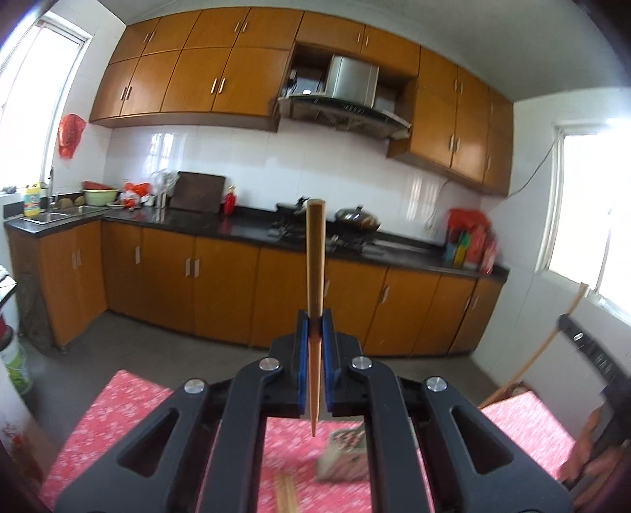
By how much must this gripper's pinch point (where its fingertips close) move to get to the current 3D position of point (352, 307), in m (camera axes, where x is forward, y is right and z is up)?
(1.321, 0.234, -0.268)

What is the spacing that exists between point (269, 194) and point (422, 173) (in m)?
1.288

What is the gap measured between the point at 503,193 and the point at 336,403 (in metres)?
2.312

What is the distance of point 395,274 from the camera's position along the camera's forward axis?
1.422 m

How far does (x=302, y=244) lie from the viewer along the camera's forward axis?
1355 millimetres

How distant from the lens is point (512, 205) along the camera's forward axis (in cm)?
154.5

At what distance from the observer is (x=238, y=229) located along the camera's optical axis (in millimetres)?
1395

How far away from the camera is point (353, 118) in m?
1.362

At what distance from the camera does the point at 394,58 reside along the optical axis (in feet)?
3.991

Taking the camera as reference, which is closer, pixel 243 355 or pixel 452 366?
pixel 243 355

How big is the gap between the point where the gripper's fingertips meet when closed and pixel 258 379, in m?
0.065

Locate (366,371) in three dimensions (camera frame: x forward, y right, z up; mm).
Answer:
(72, 17, -37)

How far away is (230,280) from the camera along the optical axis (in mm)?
1322

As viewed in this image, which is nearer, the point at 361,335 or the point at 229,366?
the point at 229,366

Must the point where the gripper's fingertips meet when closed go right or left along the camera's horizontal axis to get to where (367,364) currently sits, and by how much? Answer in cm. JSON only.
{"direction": "right", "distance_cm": 1.8}

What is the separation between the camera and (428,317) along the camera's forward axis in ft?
5.073

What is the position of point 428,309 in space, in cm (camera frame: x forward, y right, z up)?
(152.6, 79.4, -36.0)

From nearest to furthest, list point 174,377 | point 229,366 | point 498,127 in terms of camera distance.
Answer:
point 174,377, point 229,366, point 498,127

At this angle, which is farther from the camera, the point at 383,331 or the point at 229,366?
the point at 383,331

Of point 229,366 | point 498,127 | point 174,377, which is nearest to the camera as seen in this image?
point 174,377

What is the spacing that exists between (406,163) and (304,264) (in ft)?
4.004

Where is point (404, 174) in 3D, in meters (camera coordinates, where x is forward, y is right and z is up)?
(1.829, 0.740, 0.686)

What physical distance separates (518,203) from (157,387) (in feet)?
8.015

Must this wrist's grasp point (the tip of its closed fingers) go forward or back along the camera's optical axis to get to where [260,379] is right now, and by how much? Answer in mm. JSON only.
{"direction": "back", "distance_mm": 63}

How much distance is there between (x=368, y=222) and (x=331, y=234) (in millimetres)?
248

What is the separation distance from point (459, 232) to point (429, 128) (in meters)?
0.953

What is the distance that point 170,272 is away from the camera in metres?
1.270
